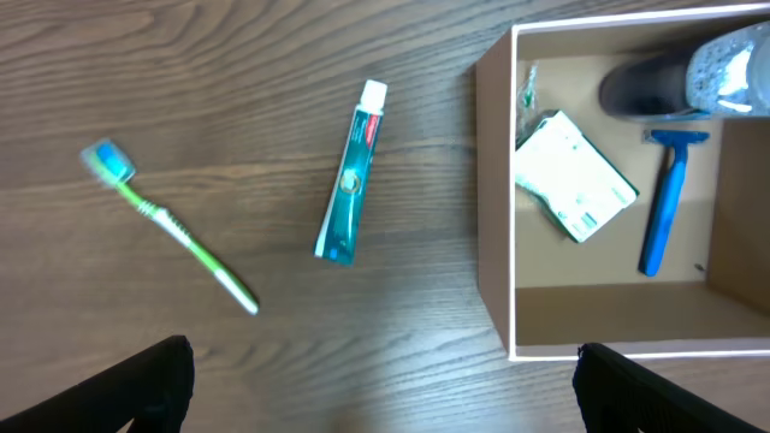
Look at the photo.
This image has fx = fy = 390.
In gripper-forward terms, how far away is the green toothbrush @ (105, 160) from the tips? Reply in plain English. Approximately 227 mm.
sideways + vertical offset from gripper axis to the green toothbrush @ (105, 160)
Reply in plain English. Go 225 mm left and 23 mm down.
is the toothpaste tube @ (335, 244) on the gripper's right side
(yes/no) No.
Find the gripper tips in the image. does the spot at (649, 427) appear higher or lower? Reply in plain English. The spot at (649, 427) is lower in the image.
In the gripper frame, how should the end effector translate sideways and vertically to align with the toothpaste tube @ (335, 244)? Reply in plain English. The gripper should go 41 mm left and 86 mm down.
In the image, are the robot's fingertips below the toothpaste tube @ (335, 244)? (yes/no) Yes.
